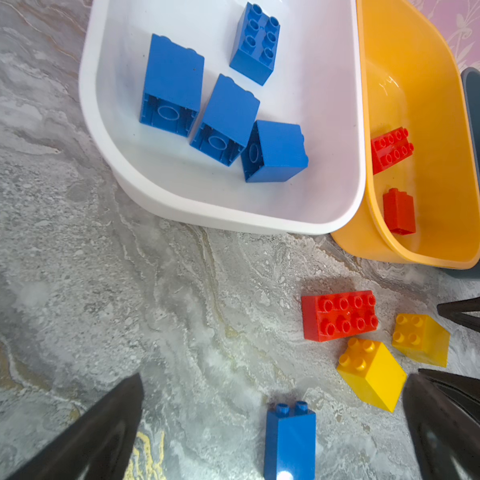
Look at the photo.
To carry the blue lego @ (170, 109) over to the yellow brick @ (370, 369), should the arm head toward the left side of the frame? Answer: no
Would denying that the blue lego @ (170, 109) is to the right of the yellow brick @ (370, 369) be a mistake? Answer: no
